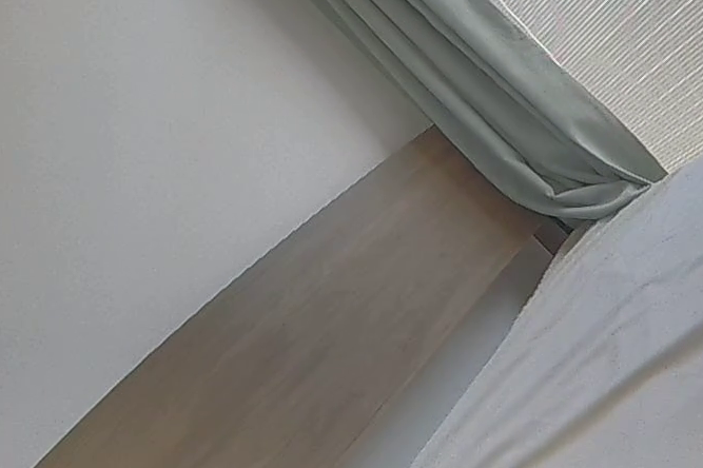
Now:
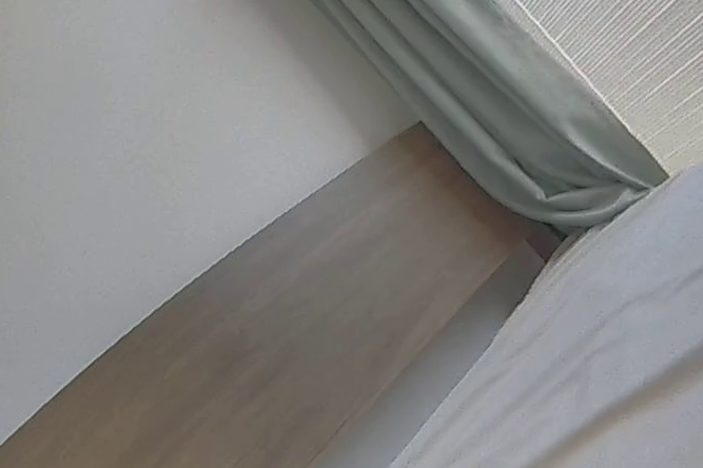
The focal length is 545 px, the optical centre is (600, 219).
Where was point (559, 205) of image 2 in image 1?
[567, 201]
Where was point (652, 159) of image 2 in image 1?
[651, 157]
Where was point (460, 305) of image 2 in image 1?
[479, 294]
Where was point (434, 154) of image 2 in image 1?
[448, 156]
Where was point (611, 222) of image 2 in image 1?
[616, 215]
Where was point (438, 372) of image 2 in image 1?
[463, 356]
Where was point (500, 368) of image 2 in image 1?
[525, 348]
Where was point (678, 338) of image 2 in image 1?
[694, 309]
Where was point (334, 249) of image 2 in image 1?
[362, 246]
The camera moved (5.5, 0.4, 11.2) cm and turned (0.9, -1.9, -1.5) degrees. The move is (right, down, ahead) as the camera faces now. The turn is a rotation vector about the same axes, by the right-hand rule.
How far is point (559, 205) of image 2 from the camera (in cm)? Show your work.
In image 1: (567, 201)
Lens distortion: small
Without the rotation = (567, 201) rotated by (-0.9, 1.9, 1.5) degrees = (585, 209)
Parallax in x = 585 - 559 = 26 px
Pixels from centre = 585 - 600 = -15 px
Depth = (focal length × move right - pixels from centre × move ahead) / parallax = (545 × 5.5 - (-15) × 11.2) / 26 = (2997.5 - (-168)) / 26 = 3165.5 / 26 = 121.8 cm
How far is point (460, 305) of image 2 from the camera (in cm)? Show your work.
In image 1: (479, 294)
Lens distortion: small
Without the rotation = (479, 294) rotated by (-0.9, 1.9, 1.5) degrees = (496, 299)
Parallax in x = 496 - 460 = 36 px
Pixels from centre = 496 - 600 = -104 px
Depth = (focal length × move right - pixels from centre × move ahead) / parallax = (545 × 5.5 - (-104) × 11.2) / 36 = (2997.5 - (-1164.8)) / 36 = 4162.3 / 36 = 115.6 cm
